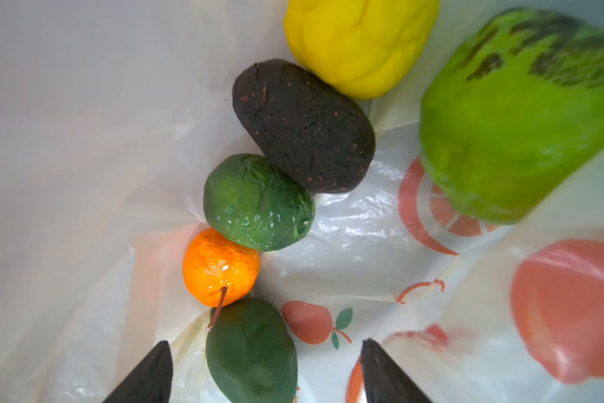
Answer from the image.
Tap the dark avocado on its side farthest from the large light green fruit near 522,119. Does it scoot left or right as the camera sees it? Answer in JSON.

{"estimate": "right"}

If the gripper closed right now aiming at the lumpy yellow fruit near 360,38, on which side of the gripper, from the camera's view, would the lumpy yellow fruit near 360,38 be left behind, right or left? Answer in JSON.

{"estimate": "right"}

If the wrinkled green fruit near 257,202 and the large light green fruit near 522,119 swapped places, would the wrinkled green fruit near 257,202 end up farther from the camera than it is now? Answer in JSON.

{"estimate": "no"}

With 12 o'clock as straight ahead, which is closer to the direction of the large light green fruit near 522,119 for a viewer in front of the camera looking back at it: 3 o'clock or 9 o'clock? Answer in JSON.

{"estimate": "9 o'clock"}

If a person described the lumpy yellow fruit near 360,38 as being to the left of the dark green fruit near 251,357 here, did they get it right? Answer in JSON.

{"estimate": "no"}

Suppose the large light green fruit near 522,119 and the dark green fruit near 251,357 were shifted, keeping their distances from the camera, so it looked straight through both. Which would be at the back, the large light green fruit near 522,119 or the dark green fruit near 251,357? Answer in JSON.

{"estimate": "the dark green fruit"}

